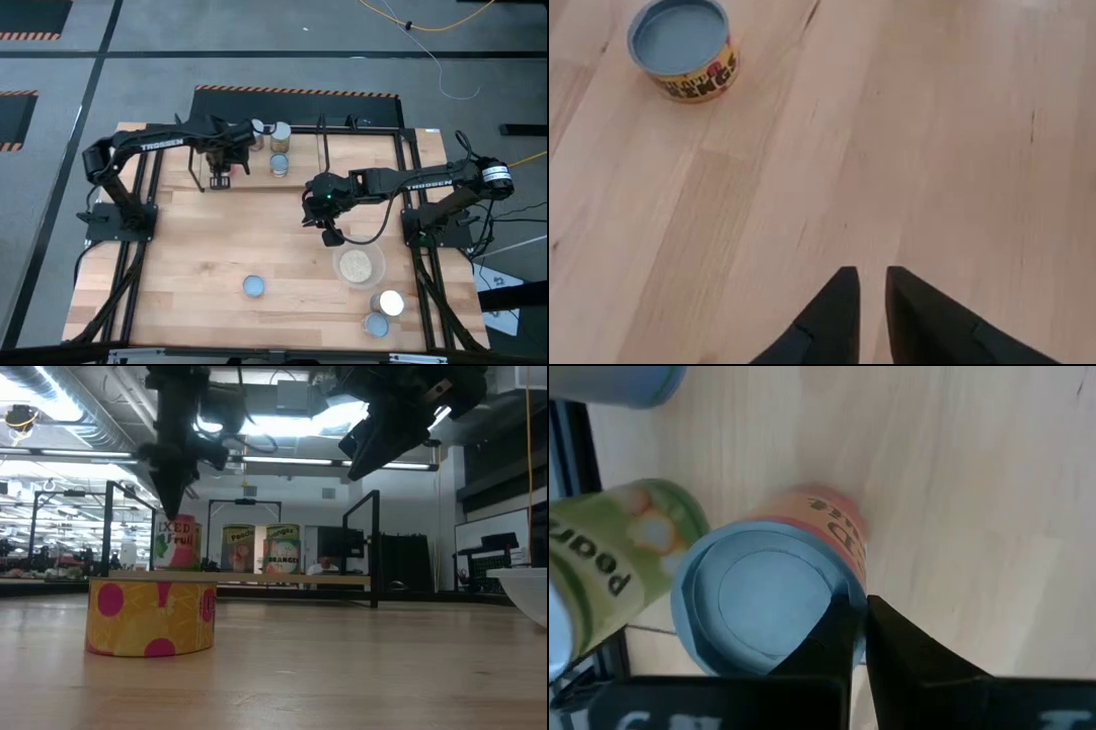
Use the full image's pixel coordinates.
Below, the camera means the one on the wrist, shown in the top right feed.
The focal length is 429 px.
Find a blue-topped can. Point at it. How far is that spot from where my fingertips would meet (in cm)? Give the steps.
Where the fingertips would meet: pixel (876, 291), depth ≈ 10.9 cm
Blue-topped can: pixel (684, 45), depth ≈ 27.4 cm
Ahead = object depth - fingertip depth = 27.4 - 10.9 = 16.5 cm
Right of the fingertips ≈ -10.7 cm
Down from the fingertips ≈ -13.0 cm
Distance = √(ahead² + right² + down²) = √(16.5² + (-10.7)² + (-13.0)²) = 23.6 cm
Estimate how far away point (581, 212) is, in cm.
26.8
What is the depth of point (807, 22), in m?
0.306
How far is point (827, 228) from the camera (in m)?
0.260
